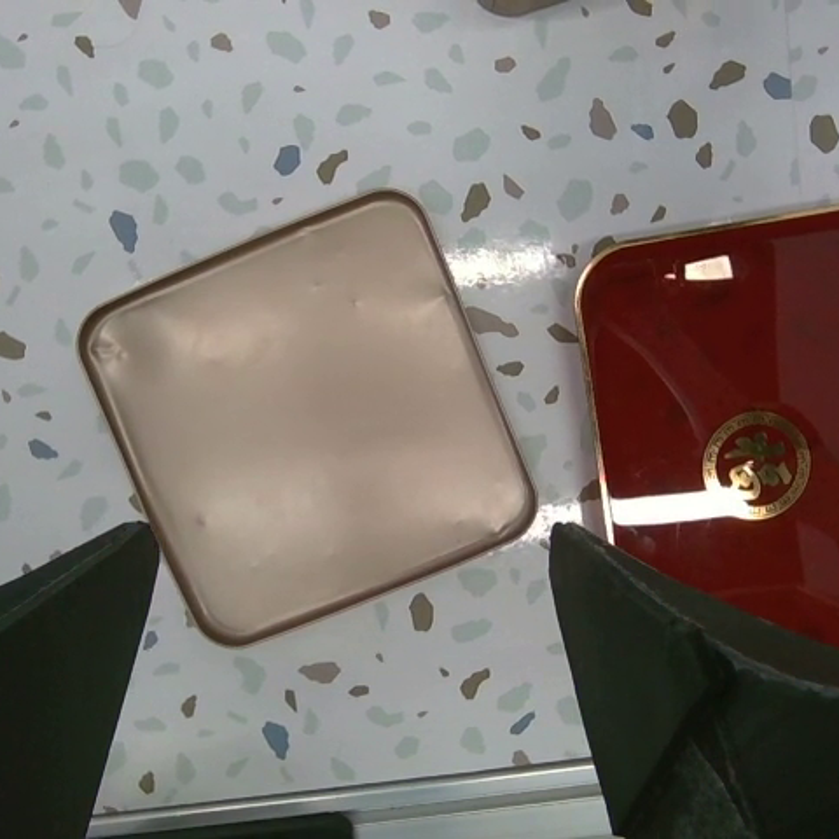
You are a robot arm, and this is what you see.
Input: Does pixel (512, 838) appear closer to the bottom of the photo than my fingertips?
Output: Yes.
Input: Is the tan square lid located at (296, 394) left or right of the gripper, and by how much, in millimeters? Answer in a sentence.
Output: The left-right offset of the tan square lid located at (296, 394) with respect to the end effector is 36 millimeters left.
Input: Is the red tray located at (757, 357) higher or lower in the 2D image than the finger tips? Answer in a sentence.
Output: In the 2D image, the red tray located at (757, 357) appears higher than the finger tips.
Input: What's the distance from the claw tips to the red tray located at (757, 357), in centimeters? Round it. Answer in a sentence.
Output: The separation between the fingertips and the red tray located at (757, 357) measures 28 centimeters.
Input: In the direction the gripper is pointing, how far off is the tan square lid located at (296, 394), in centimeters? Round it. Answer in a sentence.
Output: The remaining forward travel before the fingers are even with the tan square lid located at (296, 394) is 16 centimeters.
